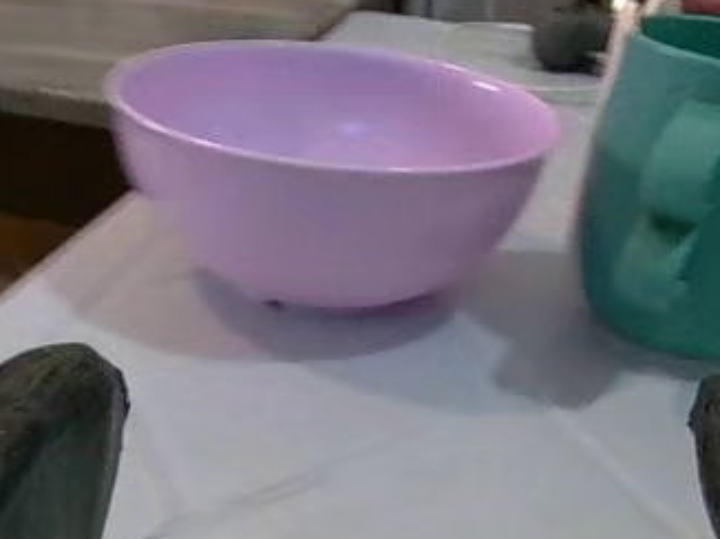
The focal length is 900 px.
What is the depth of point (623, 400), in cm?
26.9
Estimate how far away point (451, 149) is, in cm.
33.7
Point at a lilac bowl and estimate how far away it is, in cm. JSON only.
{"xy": [252, 118], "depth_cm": 34.3}
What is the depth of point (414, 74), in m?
0.349
